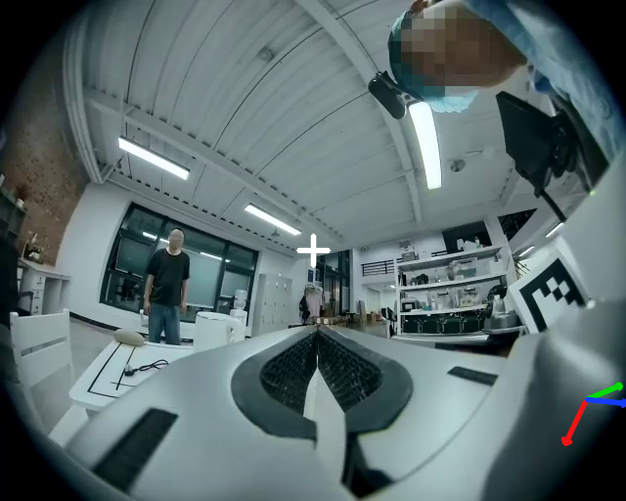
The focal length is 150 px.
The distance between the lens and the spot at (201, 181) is 2.09 metres.
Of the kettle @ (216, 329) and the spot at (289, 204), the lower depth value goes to the kettle @ (216, 329).
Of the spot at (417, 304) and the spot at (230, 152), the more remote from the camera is the spot at (417, 304).
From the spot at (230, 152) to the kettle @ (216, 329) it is 2.19 metres.
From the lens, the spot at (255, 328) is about 3.23 metres away.
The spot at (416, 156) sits 1.48 metres from the camera.
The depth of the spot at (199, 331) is 0.41 metres.
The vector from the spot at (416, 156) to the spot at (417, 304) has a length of 2.32 metres.
